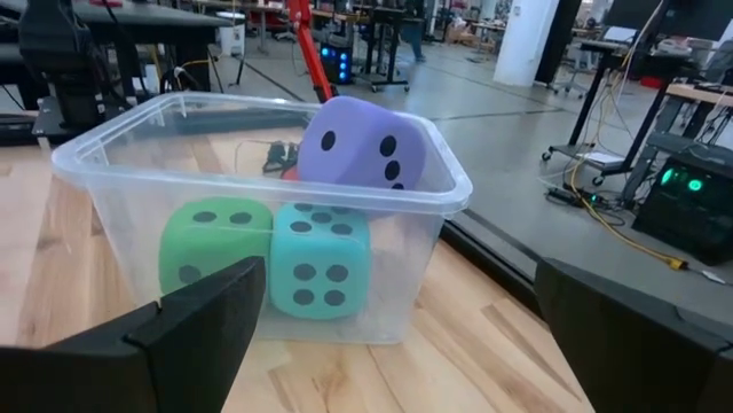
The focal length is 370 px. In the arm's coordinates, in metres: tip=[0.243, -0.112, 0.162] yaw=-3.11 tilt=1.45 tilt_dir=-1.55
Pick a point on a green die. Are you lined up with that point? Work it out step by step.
Green die: at (218, 233)
Going straight down, the gripper lands: below the picture
Gap right in the picture ≈ -0.098 m
Gap up in the picture ≈ 0.113 m
Picture right, in the arm's axes = (cos(yaw), sin(yaw)) = (cos(-3.11), sin(-3.11)) = (-1.000, -0.032)
Picture up, in the arm's axes = (-sin(yaw), cos(yaw)) = (0.032, -1.000)
Move = gap right × picture right + gap up × picture up = -0.098 × (-1.000, -0.032) + 0.113 × (0.032, -1.000) = (0.102, -0.110) m
Target = tip + move = (0.243, -0.112) + (0.102, -0.110) = (0.345, -0.222) m
Length of the move = √(0.102² + (-0.110)²) = 0.150 m
Lined up (within 0.02 m)? 0.150 ≥ 0.02, so no
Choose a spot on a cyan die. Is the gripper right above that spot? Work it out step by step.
Cyan die: at (318, 274)
Going straight down, the gripper lands: below the picture
Gap right in the picture ≈ -0.033 m
Gap up in the picture ≈ 0.120 m
Picture right, in the arm's axes = (cos(yaw), sin(yaw)) = (cos(-3.11), sin(-3.11)) = (-1.000, -0.032)
Picture up, in the arm's axes = (-sin(yaw), cos(yaw)) = (0.032, -1.000)
Move = gap right × picture right + gap up × picture up = -0.033 × (-1.000, -0.032) + 0.120 × (0.032, -1.000) = (0.037, -0.119) m
Target = tip + move = (0.243, -0.112) + (0.037, -0.119) = (0.280, -0.231) m
Length of the move = √(0.037² + (-0.119)²) = 0.125 m
Lined up (within 0.02 m)? 0.125 ≥ 0.02, so no
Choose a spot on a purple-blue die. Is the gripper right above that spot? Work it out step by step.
Purple-blue die: at (362, 147)
Going straight down, the gripper lands: below the picture
Gap right in the picture ≈ -0.011 m
Gap up in the picture ≈ 0.178 m
Picture right, in the arm's axes = (cos(yaw), sin(yaw)) = (cos(-3.11), sin(-3.11)) = (-1.000, -0.032)
Picture up, in the arm's axes = (-sin(yaw), cos(yaw)) = (0.032, -1.000)
Move = gap right × picture right + gap up × picture up = -0.011 × (-1.000, -0.032) + 0.178 × (0.032, -1.000) = (0.017, -0.178) m
Target = tip + move = (0.243, -0.112) + (0.017, -0.178) = (0.260, -0.290) m
Length of the move = √(0.017² + (-0.178)²) = 0.179 m
Lined up (within 0.02 m)? 0.179 ≥ 0.02, so no
